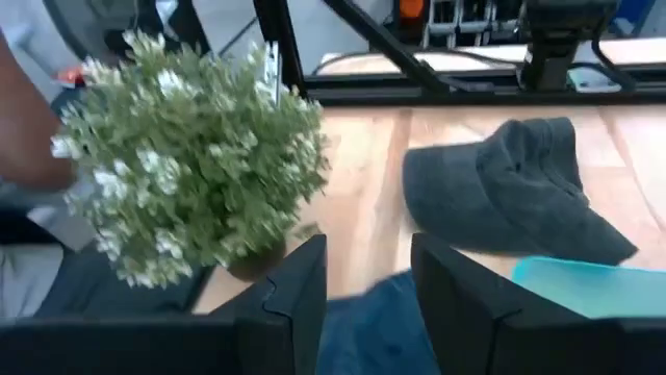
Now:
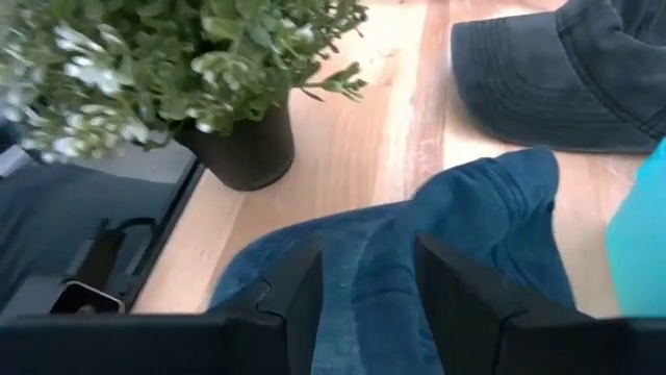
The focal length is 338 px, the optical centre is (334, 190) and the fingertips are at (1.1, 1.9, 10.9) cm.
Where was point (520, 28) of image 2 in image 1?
[451, 161]
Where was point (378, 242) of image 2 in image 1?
[336, 331]
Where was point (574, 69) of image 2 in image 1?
[487, 196]
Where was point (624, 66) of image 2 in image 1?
[515, 197]
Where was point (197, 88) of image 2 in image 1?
[221, 239]
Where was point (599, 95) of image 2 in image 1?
[503, 215]
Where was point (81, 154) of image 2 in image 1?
[153, 284]
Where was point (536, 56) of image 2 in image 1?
[461, 184]
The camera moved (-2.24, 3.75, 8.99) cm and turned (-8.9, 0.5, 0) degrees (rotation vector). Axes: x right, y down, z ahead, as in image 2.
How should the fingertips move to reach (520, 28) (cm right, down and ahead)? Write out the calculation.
Same point in image 1: (451, 161)
Lens distortion: small
With the camera's turn undone = (451, 161) rotated by (8.9, -0.5, 0) degrees = (451, 107)
Disparity in y = 107 - 28 = 79 px
Pixels from centre = 107 - 190 = -83 px
Depth = (focal length * move down - pixels from centre * move ahead) / disparity = (338 * 3.75 - (-83) * 8.99) / 79 = (1267.5 - (-746.17)) / 79 = 2013.67 / 79 = 25.5 cm
Right of the camera: about 14.2 cm
Down from the camera: about -12.4 cm
Offset = (right, down, depth) - fingertips = (14.2, -12.4, 25.5) - (1.1, 1.9, 10.9) = (13.1, -14.3, 14.6) cm
Between the fingers? no
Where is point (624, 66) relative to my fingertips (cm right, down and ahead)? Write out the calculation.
Same point in image 1: (515, 197)
Lens distortion: small
With the camera's turn undone = (515, 197) rotated by (8.9, -0.5, 0) degrees = (513, 144)
Disparity in x = 513 - 624 = -111 px
Pixels from centre = 513 - 334 = 179 px
Depth = (focal length * move right - pixels from centre * move ahead) / disparity = (338 * (-2.24) - 179 * 8.99) / (-111) = (-757.12 - 1609.21) / (-111) = -2366.33 / (-111) = 21.3 cm
Right of the camera: about 18.5 cm
Down from the camera: about -8.0 cm
Offset = (right, down, depth) - fingertips = (18.5, -8.0, 21.3) - (1.1, 1.9, 10.9) = (17.4, -9.9, 10.4) cm
Between the fingers? no
